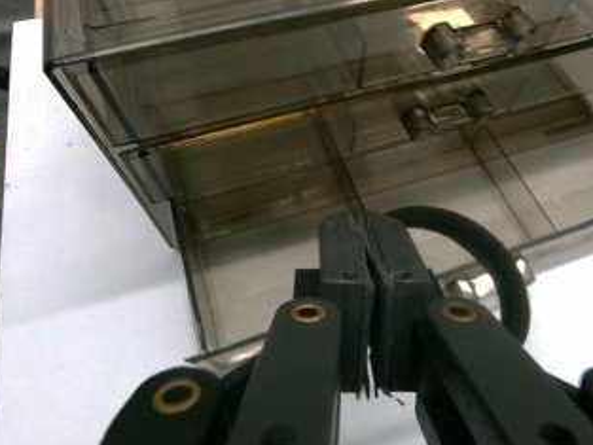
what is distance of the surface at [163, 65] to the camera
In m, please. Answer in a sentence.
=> Relative to the camera, the surface at [163, 65] sits at a depth of 0.109m.
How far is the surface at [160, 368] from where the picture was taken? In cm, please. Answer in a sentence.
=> The surface at [160, 368] lies at roughly 16.6cm from the camera.
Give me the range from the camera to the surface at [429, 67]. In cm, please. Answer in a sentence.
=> The surface at [429, 67] is at a depth of 13.5cm.
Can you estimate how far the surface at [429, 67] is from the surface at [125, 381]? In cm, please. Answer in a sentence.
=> The surface at [125, 381] and the surface at [429, 67] sit about 16.2cm from each other.
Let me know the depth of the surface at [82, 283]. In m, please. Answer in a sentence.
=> Measured from the camera, the surface at [82, 283] is 0.183m away.
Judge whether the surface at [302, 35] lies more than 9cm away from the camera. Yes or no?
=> yes
